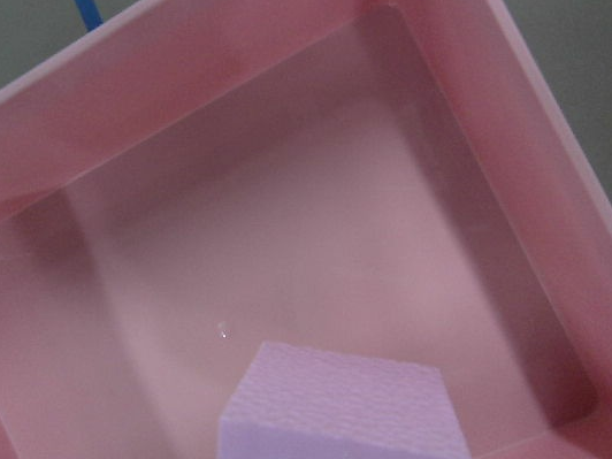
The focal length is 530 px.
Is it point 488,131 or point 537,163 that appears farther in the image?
point 488,131

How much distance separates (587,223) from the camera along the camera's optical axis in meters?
0.176

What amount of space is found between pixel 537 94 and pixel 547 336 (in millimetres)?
138

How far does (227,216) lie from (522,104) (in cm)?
15.1

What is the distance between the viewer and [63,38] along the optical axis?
0.910 ft

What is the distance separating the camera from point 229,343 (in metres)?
0.276

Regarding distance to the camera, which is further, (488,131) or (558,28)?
(558,28)

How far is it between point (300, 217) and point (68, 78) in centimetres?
12.4

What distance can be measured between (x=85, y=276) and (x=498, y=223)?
214 millimetres

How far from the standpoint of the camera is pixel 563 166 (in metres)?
0.171

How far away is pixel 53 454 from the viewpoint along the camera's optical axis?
296mm

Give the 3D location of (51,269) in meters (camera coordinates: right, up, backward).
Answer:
(-0.139, -0.022, -0.286)

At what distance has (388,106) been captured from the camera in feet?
0.840

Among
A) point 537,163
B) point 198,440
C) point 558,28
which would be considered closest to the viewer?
point 537,163

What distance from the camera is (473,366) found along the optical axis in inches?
10.28

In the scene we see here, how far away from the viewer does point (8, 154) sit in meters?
0.223

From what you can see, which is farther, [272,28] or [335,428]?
[272,28]

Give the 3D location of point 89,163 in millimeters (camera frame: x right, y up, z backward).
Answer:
(-114, 35, -275)

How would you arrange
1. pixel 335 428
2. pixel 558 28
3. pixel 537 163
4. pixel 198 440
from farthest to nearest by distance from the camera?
pixel 198 440
pixel 558 28
pixel 537 163
pixel 335 428

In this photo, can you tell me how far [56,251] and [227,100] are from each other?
12.4 centimetres

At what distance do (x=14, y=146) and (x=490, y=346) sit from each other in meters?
0.233

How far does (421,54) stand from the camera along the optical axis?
25.2cm

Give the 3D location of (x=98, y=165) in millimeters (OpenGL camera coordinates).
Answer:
(-110, 34, -278)
